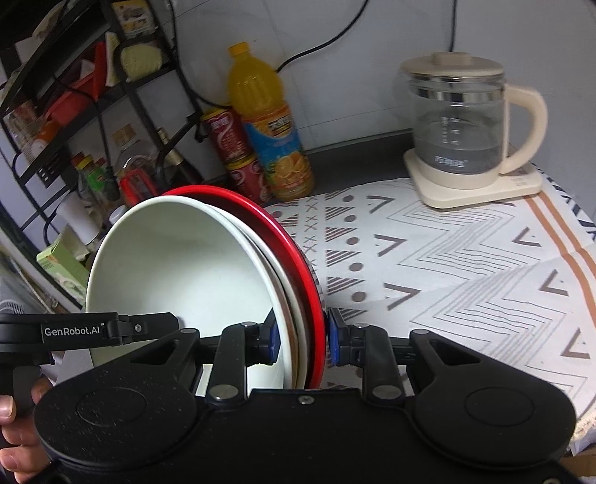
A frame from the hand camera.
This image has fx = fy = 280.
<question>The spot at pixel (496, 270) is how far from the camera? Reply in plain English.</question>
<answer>Roughly 28.4 cm from the viewpoint.</answer>
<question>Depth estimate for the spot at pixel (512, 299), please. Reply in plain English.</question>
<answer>I'd estimate 25.2 cm.</answer>
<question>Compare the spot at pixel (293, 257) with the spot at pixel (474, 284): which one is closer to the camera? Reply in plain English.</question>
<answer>That's the spot at pixel (293, 257).</answer>
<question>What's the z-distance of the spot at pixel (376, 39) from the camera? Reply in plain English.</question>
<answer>36.7 cm or so.</answer>
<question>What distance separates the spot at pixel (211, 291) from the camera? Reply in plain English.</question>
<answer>Somewhere near 18.0 cm.</answer>
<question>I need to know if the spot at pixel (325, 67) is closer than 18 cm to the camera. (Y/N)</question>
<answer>N</answer>
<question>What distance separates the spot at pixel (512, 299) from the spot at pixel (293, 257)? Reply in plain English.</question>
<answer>Approximately 28.4 cm.</answer>
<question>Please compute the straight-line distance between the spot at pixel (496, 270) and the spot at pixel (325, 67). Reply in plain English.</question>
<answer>approx 41.4 cm</answer>
